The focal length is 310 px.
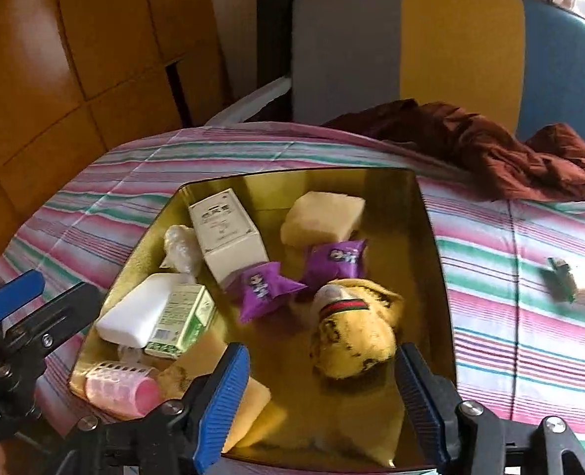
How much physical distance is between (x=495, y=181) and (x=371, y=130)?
28.5cm

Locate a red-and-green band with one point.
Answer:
[345,306]

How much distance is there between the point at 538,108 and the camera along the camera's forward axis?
2.006 ft

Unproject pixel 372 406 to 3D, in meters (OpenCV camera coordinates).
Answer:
(0.054, 0.118, 0.184)

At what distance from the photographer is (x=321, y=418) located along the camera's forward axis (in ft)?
0.604

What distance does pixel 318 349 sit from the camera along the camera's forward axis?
0.185 m

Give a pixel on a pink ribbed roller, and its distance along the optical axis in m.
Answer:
(120, 386), 0.182 m

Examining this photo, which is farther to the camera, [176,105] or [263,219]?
[176,105]

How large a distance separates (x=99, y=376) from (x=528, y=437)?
10.63 inches

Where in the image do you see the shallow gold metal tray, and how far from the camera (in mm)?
[437,267], 202 mm

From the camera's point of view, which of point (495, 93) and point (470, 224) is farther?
point (495, 93)

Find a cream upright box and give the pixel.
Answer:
(227, 233)

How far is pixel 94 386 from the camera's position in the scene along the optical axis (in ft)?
0.608

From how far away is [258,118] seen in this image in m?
0.907

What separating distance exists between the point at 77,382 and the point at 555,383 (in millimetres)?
388

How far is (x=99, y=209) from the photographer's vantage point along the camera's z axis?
1.607 ft

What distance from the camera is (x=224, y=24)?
118.2cm

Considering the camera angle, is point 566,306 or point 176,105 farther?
point 176,105

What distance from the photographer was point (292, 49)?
91.4cm

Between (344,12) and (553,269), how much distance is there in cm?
93.7

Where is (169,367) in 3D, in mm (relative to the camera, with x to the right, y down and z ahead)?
(-89, 89, 187)
